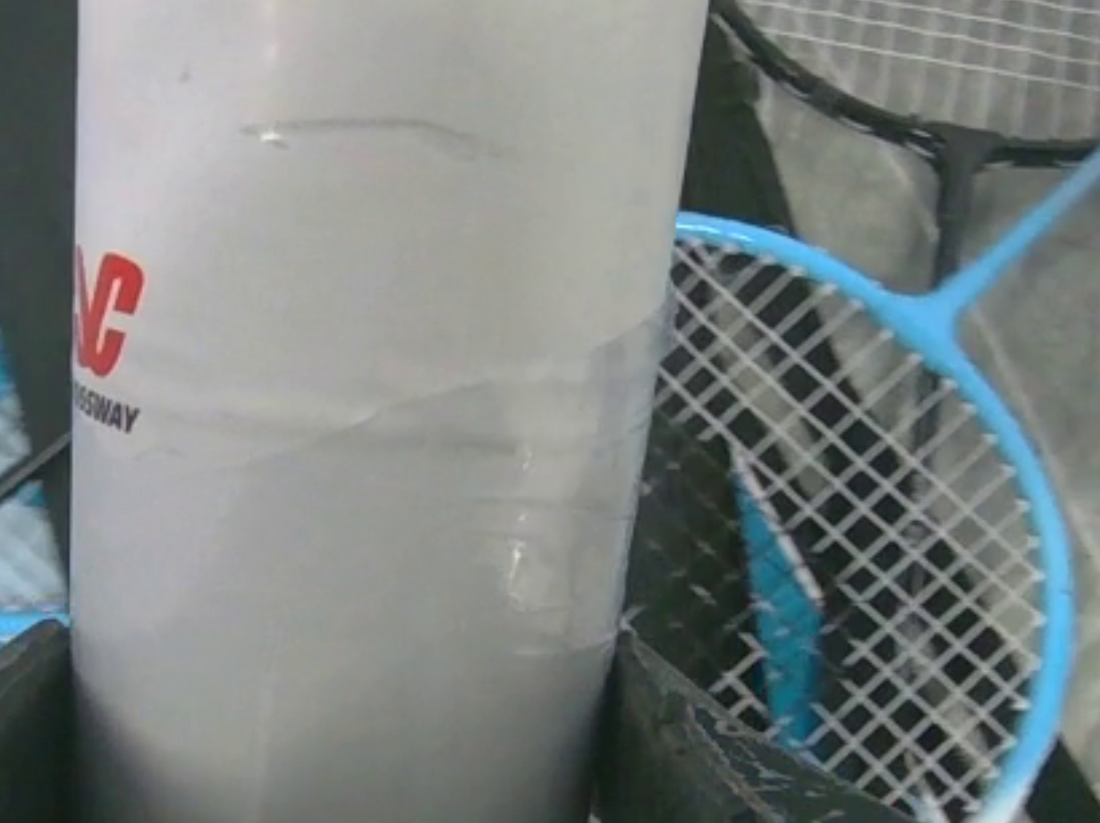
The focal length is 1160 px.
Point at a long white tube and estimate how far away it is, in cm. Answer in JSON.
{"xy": [347, 481], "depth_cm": 10.1}
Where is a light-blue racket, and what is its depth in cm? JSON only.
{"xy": [870, 591], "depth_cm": 30.9}
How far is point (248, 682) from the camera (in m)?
0.107
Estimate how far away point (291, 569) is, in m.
0.103
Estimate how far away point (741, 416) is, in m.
0.322
